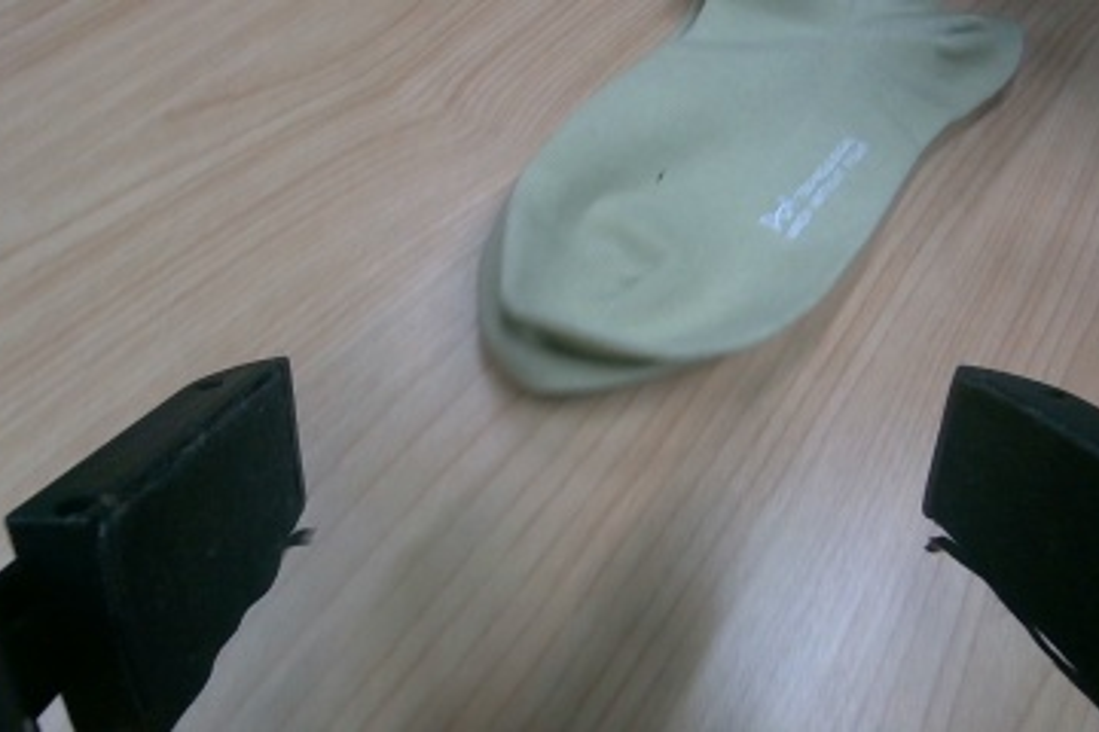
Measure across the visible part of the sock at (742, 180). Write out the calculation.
True size ≈ 7.8 cm
Opposite edges: (632, 70), (837, 275)
Apparent size = sqrt((837 - 632)^2 + (275 - 70)^2) = 290 px
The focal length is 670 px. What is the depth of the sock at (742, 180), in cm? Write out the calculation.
Depth = focal length * true size / apparent size = 670 * 7.8 / 290 = 18.0 cm
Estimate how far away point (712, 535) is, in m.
0.135
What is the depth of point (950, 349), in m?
0.162
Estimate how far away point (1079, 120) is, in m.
0.208
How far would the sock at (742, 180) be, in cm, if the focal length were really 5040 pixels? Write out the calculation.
Depth = focal length * true size / apparent size = 5040 * 7.8 / 290 = 135.6 cm
